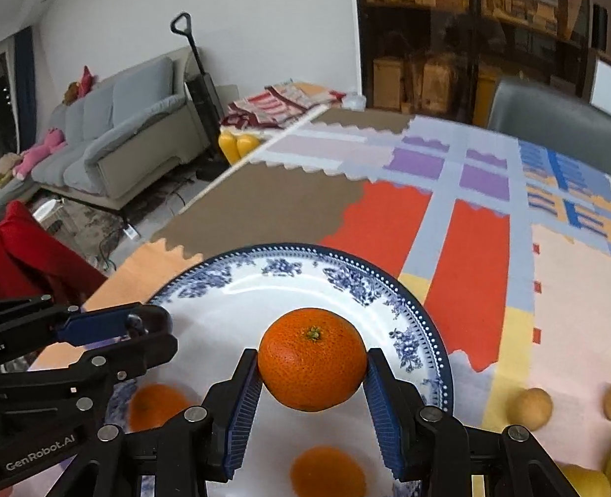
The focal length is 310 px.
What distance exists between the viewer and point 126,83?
176.7 cm

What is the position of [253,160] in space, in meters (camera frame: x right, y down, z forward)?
(-0.069, -0.119, 0.393)

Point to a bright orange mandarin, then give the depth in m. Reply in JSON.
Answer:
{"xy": [311, 365], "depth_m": 0.096}

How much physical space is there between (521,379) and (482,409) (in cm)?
3.6

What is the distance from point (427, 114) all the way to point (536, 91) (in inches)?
30.03

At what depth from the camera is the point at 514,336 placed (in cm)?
16.7

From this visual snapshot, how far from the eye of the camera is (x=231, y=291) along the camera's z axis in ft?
0.715

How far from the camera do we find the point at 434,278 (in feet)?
0.699

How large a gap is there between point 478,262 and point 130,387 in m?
0.274

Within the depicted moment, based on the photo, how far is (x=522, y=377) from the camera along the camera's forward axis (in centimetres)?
14.4

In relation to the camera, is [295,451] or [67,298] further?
[67,298]

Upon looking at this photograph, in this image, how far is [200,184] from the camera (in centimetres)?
189.6

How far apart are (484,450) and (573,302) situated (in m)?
0.208

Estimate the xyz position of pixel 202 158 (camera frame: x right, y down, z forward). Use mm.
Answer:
(-736, -654, 2034)

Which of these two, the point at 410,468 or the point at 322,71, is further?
the point at 322,71

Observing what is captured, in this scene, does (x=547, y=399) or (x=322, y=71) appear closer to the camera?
(x=547, y=399)

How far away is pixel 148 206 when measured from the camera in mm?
1802

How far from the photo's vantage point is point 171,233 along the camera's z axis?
289 mm
